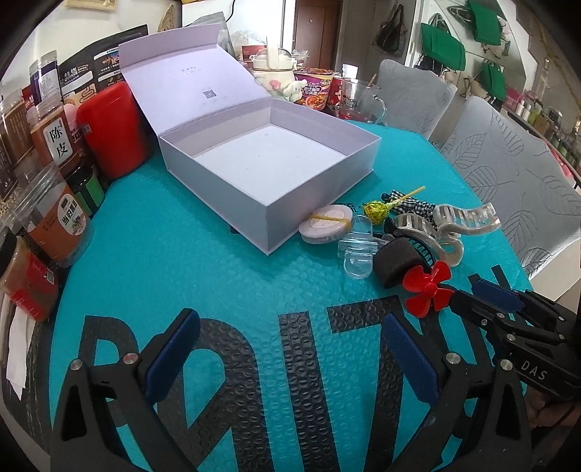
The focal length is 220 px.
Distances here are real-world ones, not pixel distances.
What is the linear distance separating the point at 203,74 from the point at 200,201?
0.262 metres

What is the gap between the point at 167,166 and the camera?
277 mm

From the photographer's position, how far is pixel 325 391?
13.4 cm

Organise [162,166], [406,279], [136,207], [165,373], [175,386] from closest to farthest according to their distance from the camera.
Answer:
[165,373] < [175,386] < [406,279] < [136,207] < [162,166]

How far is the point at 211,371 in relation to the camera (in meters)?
0.137

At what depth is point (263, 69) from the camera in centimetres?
32.5

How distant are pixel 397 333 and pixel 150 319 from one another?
182mm

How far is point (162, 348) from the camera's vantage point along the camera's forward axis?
0.232ft

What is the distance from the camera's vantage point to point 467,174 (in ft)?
1.295

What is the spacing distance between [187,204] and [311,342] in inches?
7.92

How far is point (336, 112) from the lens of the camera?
506 millimetres

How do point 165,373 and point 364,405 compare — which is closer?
point 165,373

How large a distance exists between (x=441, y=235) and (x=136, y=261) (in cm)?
31.3

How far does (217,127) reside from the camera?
306 millimetres

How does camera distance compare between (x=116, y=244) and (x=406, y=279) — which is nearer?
(x=406, y=279)

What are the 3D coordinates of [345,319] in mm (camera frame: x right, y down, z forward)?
(45, 59, 169)

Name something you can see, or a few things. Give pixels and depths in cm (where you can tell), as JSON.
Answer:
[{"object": "round pale pink tin", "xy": [325, 225], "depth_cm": 19.9}, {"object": "glass mug", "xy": [360, 102]}, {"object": "black-and-white gingham bow", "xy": [414, 207], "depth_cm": 23.6}, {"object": "purple instant-noodle cup", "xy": [314, 91], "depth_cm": 44.1}, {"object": "red canister", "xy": [109, 127]}, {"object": "black foam ring", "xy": [396, 261]}]

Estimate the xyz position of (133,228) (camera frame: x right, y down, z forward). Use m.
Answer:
(-0.184, -0.020, 0.216)
